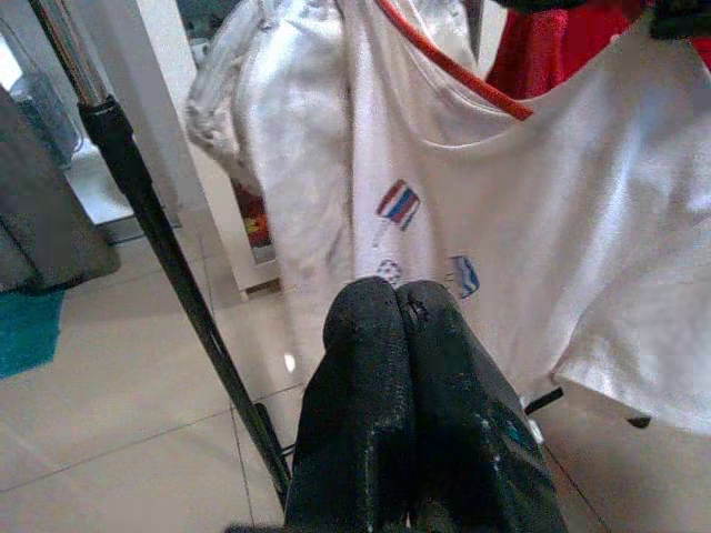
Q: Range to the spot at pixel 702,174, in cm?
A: about 23 centimetres
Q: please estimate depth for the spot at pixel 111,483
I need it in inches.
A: about 32 inches
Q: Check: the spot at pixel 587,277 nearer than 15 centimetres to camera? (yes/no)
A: no
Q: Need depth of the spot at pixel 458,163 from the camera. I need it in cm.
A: about 33 centimetres
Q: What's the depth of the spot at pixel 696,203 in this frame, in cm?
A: about 23 centimetres
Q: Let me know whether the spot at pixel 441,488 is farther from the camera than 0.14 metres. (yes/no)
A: no
